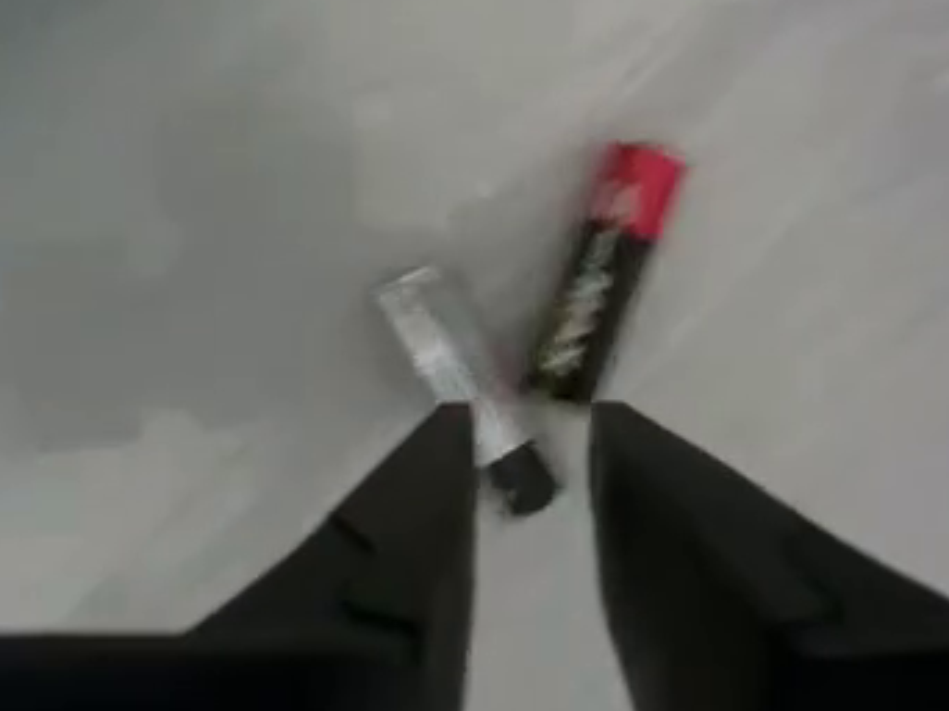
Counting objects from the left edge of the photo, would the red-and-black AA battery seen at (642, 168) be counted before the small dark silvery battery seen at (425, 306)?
no
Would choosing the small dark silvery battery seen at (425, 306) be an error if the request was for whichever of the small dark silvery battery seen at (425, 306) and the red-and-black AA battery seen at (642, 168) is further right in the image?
yes
